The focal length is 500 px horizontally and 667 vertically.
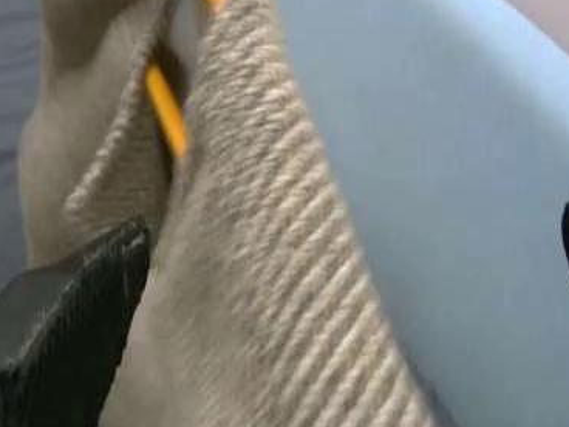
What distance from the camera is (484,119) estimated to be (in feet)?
2.141

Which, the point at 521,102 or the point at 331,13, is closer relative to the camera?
the point at 521,102

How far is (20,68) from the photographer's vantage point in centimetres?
93.4

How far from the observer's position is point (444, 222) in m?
0.716

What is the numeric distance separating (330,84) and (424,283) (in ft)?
1.033

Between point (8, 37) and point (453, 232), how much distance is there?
33.56 inches

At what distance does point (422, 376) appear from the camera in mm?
772

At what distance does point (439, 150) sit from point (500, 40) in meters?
0.134

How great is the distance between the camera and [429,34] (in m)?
0.711

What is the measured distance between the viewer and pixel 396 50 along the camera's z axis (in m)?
0.759

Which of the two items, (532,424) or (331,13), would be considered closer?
(532,424)

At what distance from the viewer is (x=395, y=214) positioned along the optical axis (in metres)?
0.795

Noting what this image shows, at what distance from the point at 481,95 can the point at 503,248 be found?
154 mm

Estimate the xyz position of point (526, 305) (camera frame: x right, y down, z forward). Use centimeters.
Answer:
(30.9, 8.8, 62.0)

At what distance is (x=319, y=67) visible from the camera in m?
0.912

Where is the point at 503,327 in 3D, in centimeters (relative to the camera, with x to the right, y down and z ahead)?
(29.2, 11.3, 64.9)

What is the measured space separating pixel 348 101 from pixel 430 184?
199 millimetres

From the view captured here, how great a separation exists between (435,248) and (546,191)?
0.588 ft

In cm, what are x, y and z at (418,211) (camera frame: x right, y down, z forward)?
(20.4, -0.3, 75.7)

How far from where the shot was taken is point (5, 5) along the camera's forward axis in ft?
3.408
